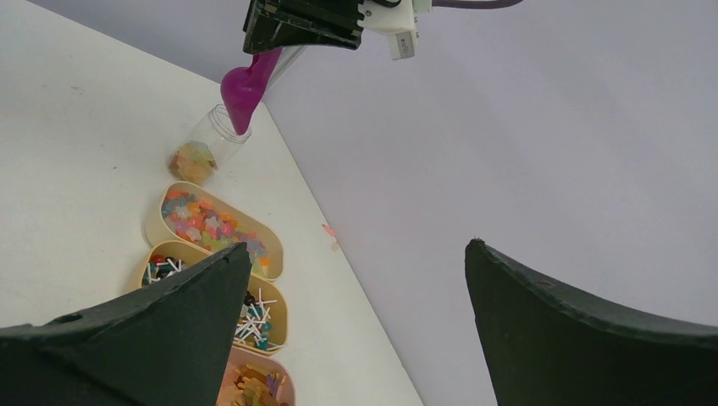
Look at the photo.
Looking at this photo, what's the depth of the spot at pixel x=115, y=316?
About 7.4cm
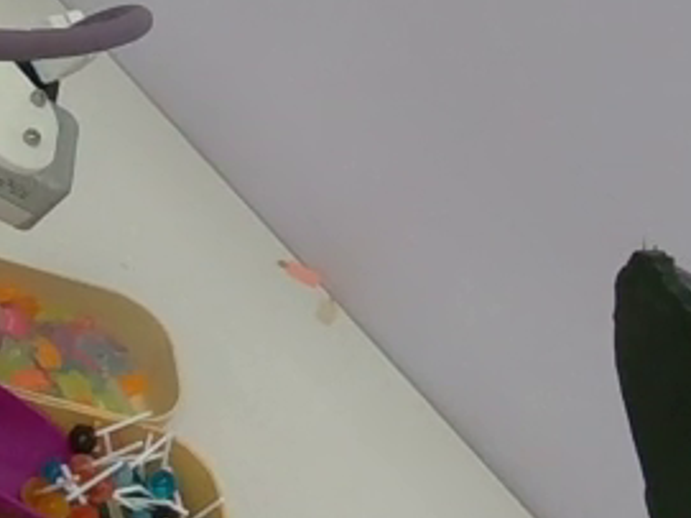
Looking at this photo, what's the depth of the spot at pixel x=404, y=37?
About 80.8cm
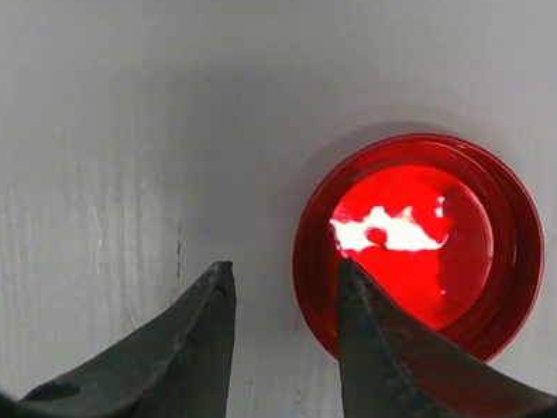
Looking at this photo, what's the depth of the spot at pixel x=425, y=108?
About 16.1cm
